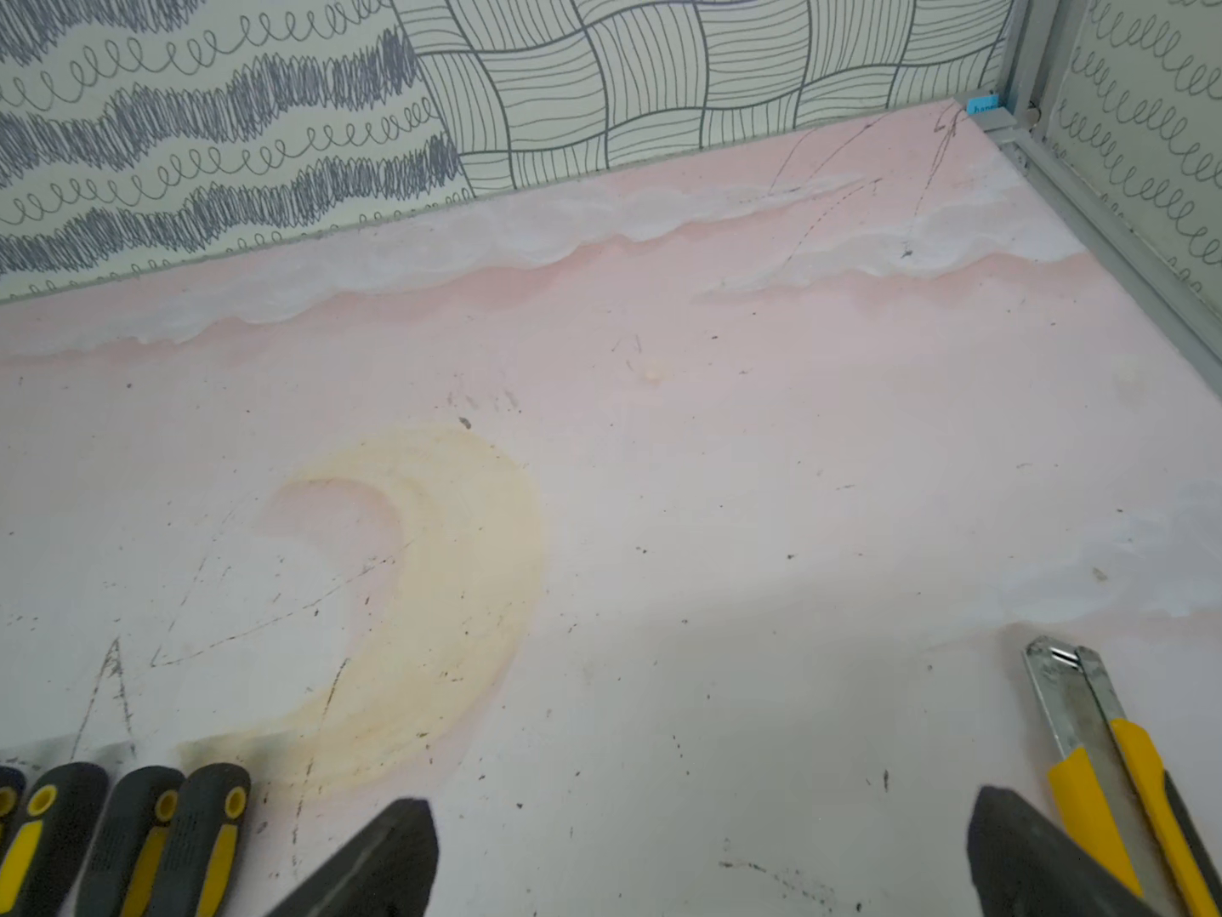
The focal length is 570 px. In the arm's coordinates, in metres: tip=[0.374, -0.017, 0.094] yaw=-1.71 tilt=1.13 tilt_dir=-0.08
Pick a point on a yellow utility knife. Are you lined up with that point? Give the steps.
Yellow utility knife: pixel (1125, 778)
Spot straight below the gripper: (731, 887)
Offset right in the picture ≈ 0.103 m
Offset up in the picture ≈ 0.020 m
Picture right, in the arm's axes = (cos(yaw), sin(yaw)) = (cos(-1.71), sin(-1.71)) = (-0.139, -0.990)
Picture up, in the arm's axes = (-sin(yaw), cos(yaw)) = (0.990, -0.139)
Move = offset right × picture right + offset up × picture up = 0.103 × (-0.139, -0.990) + 0.020 × (0.990, -0.139) = (0.005, -0.105) m
Goal = tip + move = (0.374, -0.017) + (0.005, -0.105) = (0.379, -0.122) m
Distance to move = √(0.005² + (-0.105)²) = 0.105 m
Lined up (within 0.02 m)? 0.105 ≥ 0.02, so no
